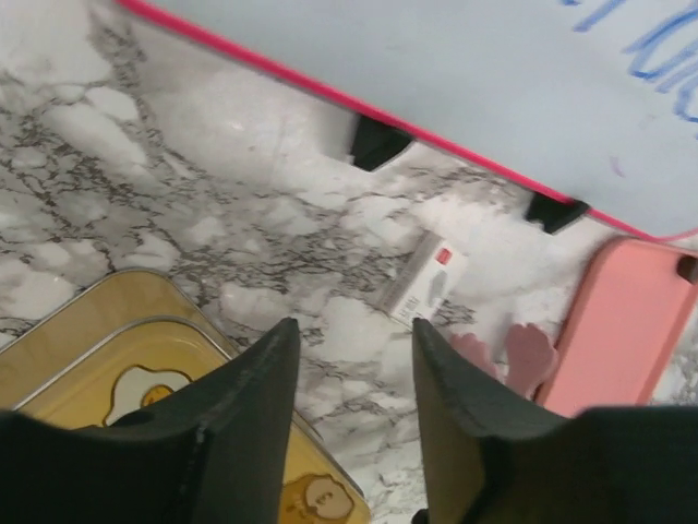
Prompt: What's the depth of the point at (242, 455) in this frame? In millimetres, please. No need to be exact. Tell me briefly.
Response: The scene depth at the point at (242, 455) is 79 mm.

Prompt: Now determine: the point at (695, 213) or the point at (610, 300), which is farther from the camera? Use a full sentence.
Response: Measured from the camera, the farther of the point at (695, 213) and the point at (610, 300) is the point at (610, 300).

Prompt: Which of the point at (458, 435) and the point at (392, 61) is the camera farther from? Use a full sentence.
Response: Of the point at (458, 435) and the point at (392, 61), the one with the larger depth is the point at (392, 61).

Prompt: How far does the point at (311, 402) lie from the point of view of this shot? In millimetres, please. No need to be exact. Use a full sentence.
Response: Relative to the camera, the point at (311, 402) sits at a depth of 285 mm.

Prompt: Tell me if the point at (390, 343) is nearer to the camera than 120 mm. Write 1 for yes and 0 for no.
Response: 0

